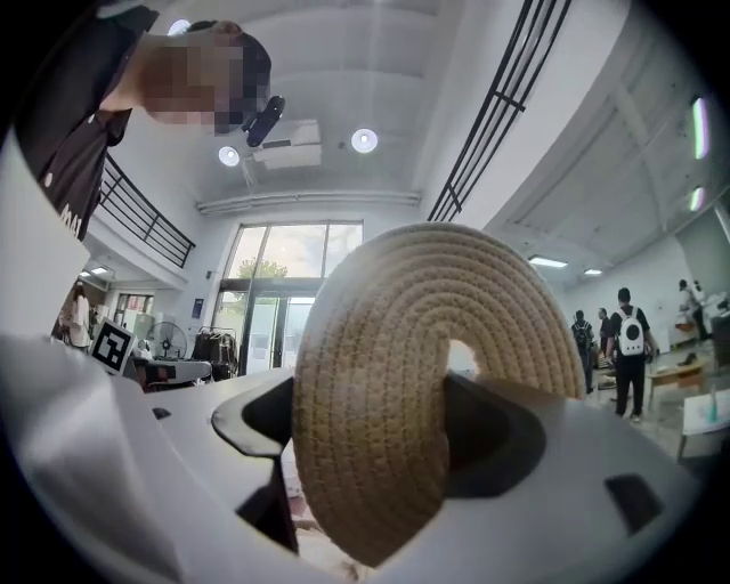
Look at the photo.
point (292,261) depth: 3.85 meters.
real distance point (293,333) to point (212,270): 2.61 meters.
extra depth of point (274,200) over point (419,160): 0.58 meters.
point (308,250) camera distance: 3.99 meters.
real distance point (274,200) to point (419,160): 3.58 meters.
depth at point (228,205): 3.61 meters.
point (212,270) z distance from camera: 3.27 meters.
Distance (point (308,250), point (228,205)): 2.70 meters.
